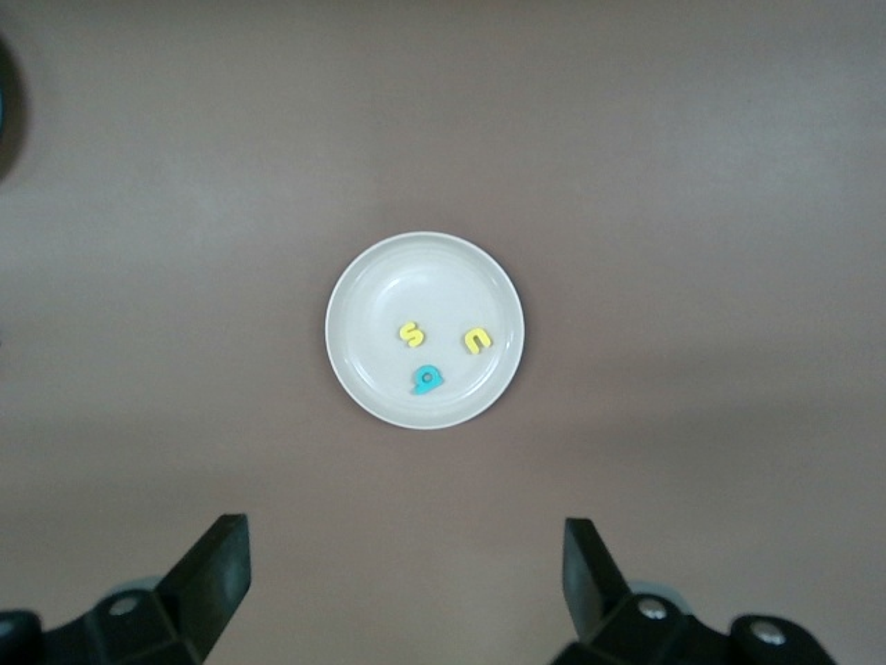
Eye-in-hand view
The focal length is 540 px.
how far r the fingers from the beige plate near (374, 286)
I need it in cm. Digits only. 40.0
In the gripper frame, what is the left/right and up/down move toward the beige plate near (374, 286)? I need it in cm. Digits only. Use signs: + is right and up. -5.8, 6.4
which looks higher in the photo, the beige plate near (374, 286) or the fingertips the beige plate near (374, 286)
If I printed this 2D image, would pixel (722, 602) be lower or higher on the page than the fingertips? lower
